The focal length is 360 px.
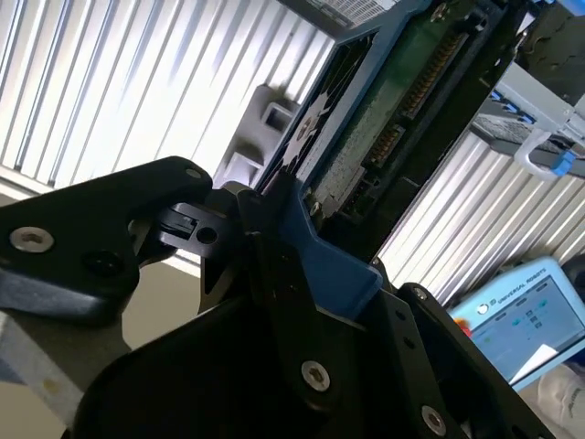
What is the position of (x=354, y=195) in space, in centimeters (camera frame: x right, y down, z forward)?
(2.1, -0.7, 12.0)

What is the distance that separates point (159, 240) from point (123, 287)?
0.136 feet

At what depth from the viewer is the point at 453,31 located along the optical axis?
0.109 meters

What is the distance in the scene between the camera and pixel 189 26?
401 millimetres

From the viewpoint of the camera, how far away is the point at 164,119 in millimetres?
438

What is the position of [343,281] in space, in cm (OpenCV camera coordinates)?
(1.6, 2.0, 11.3)

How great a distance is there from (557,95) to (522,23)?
27.3cm

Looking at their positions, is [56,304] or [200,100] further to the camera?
[200,100]

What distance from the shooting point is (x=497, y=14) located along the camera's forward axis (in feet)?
0.350

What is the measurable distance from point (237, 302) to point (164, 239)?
0.035m

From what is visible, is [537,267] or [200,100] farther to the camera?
[537,267]

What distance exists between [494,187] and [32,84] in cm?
59.7

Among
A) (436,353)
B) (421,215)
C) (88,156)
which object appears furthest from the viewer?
(421,215)

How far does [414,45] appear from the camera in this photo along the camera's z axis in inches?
4.65

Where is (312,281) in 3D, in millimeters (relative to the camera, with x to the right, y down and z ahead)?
(7, 20, 113)

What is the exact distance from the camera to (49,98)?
1.388 feet

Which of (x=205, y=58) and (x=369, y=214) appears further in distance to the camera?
(x=205, y=58)

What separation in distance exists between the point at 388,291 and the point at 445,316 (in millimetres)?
20

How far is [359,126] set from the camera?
12.8 cm

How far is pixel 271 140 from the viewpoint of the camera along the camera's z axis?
448mm

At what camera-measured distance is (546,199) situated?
509mm

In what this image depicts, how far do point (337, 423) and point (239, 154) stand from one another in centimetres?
38.1

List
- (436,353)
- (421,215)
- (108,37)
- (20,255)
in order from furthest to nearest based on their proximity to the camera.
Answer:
(421,215)
(108,37)
(436,353)
(20,255)
